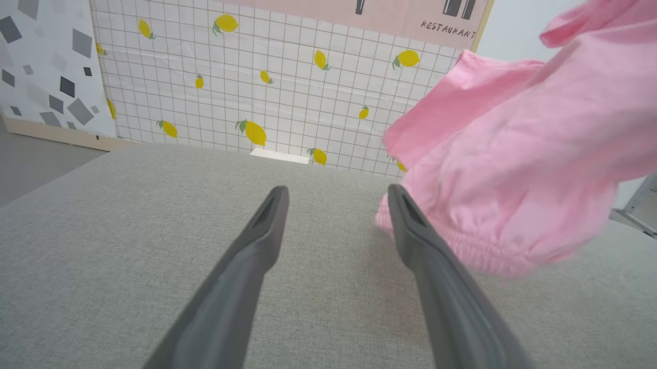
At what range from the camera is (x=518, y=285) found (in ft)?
0.877

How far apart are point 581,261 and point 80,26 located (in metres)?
1.420

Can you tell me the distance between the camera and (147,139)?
99.0 cm

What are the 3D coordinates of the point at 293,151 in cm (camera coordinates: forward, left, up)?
(97.4, 13.7, 9.1)

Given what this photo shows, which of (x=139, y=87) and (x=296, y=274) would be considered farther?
(x=139, y=87)

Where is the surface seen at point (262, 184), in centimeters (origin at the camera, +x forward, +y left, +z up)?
(36.4, 9.6, -1.4)

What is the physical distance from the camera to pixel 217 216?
0.945ft

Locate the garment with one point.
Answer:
(513, 169)

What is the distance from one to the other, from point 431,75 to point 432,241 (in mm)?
869

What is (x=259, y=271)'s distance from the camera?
77 millimetres

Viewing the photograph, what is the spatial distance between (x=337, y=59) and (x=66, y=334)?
838 millimetres

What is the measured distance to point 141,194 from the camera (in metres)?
0.307

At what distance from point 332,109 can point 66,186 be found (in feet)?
2.366

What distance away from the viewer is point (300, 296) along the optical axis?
0.713ft

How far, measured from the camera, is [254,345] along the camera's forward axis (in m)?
0.179

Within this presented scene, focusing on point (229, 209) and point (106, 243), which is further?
point (229, 209)

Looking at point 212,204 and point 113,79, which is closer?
point 212,204

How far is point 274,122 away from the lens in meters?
0.923
